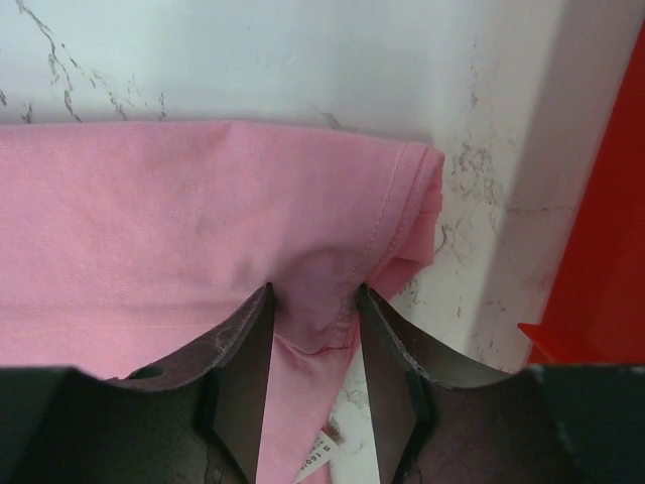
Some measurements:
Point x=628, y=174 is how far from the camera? 122 mm
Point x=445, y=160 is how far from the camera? 142 mm
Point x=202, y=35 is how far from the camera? 129 mm
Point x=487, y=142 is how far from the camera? 140 mm
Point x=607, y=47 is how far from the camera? 132 mm
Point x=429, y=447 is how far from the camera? 61 mm
